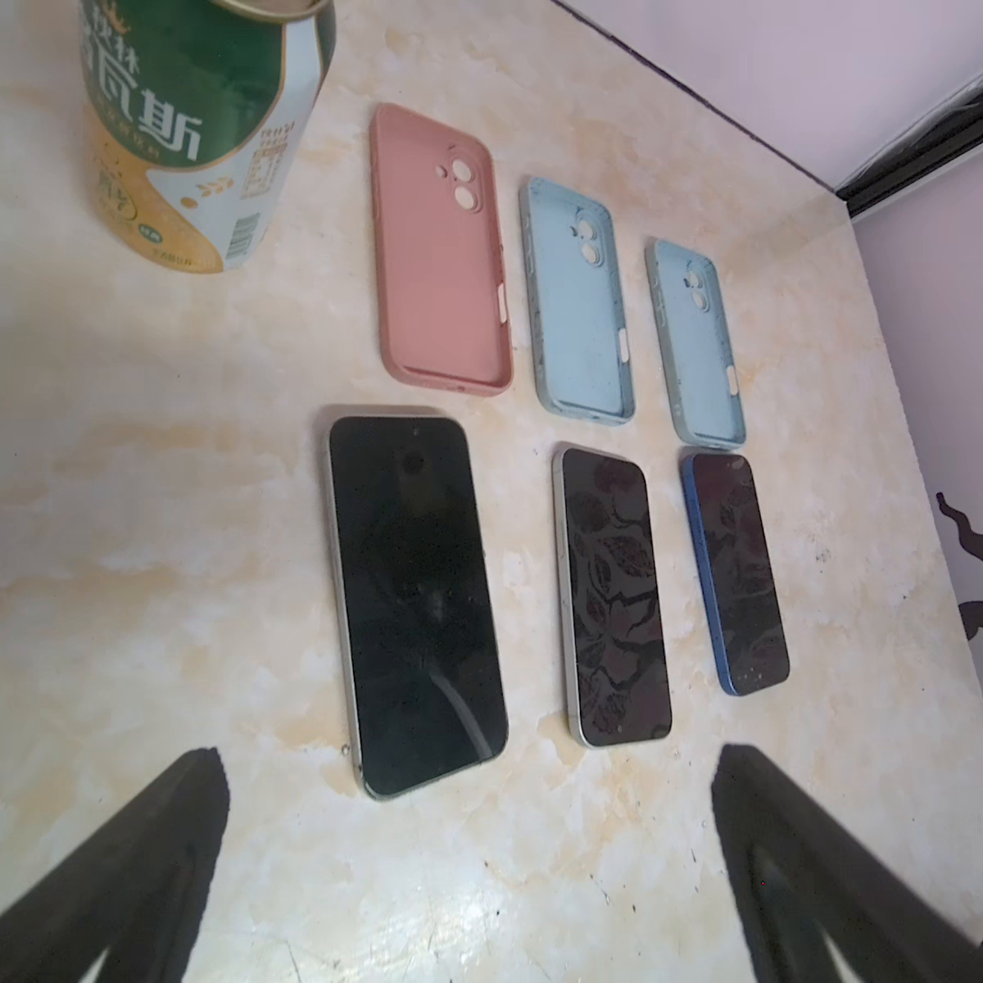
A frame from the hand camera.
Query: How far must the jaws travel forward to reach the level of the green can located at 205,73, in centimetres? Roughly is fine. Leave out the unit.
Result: 11
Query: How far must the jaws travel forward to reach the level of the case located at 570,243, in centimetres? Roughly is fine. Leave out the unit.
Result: 33
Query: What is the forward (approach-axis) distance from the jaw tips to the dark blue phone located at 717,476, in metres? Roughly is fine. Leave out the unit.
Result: 0.28
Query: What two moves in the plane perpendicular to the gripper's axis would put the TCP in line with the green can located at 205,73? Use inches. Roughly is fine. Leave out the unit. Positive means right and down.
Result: [-3, -4]
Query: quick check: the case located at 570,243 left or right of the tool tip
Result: right
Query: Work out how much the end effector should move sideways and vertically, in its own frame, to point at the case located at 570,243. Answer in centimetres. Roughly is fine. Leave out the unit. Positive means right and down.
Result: [7, -5]
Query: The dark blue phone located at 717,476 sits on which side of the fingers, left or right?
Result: right
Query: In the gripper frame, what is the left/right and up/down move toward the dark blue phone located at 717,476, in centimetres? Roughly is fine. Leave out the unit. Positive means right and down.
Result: [18, 9]
